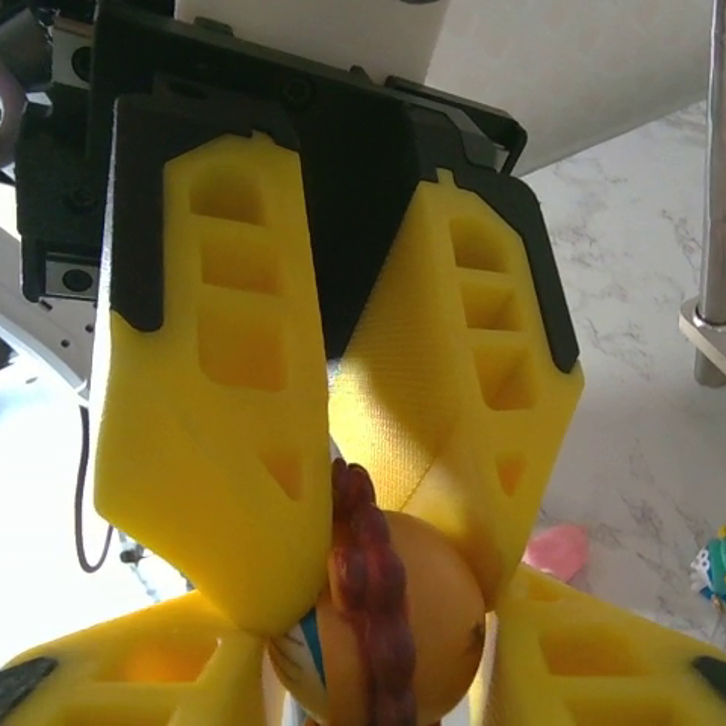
Q1. To line the small figurine at (725, 567) up vertically with the small toy at (557, 552) in the picture, must the small figurine at (725, 567) slide to the left?
A1. yes

Q2. If this photo were flipped top to bottom, would the small figurine at (725, 567) appear to the left or right of the small toy at (557, 552)?
A2. right

